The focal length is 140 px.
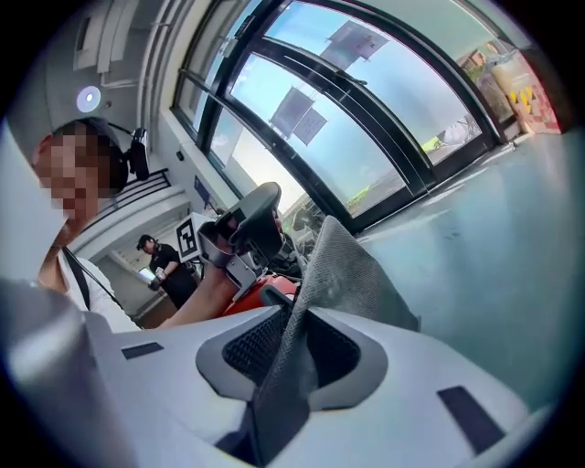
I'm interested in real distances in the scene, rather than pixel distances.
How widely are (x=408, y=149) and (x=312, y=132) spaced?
824mm

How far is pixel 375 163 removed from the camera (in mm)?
964

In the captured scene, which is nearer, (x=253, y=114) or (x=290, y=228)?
(x=253, y=114)

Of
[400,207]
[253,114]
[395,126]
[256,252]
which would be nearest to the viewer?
[256,252]

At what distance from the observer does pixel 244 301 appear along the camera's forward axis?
18.3 centimetres

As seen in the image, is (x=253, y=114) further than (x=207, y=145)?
No

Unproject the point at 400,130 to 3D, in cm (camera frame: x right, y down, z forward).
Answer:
(81.0, -80.2, 72.1)

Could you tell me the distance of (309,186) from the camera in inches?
53.61

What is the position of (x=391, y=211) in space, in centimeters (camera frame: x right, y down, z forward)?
(88.1, -22.6, 107.1)

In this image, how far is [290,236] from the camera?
6.588 ft

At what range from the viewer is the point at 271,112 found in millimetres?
1143

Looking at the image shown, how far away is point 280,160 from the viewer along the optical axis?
4.452 ft

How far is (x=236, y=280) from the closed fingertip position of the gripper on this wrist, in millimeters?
126

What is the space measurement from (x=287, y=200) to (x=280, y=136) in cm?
72.7

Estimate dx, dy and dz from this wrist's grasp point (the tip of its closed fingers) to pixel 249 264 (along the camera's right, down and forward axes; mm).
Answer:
(-58, -11, 94)

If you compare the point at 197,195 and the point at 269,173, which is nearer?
the point at 269,173

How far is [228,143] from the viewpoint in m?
1.64

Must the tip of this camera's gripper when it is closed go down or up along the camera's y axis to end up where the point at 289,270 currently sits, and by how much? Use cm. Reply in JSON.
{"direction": "down", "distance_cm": 30.5}

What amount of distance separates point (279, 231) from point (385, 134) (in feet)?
3.98

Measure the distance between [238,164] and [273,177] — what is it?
65.1 cm

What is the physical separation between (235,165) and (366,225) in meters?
1.87

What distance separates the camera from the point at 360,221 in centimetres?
129.0

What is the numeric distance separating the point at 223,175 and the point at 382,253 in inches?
89.49

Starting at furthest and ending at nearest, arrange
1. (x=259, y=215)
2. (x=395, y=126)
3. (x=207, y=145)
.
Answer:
(x=207, y=145), (x=395, y=126), (x=259, y=215)

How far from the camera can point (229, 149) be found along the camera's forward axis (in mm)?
1687

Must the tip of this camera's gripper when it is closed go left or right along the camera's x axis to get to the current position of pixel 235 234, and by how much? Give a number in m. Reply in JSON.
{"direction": "left", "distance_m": 0.077}

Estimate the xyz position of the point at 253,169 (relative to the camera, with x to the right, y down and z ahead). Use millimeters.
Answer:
(-509, -873, 1651)
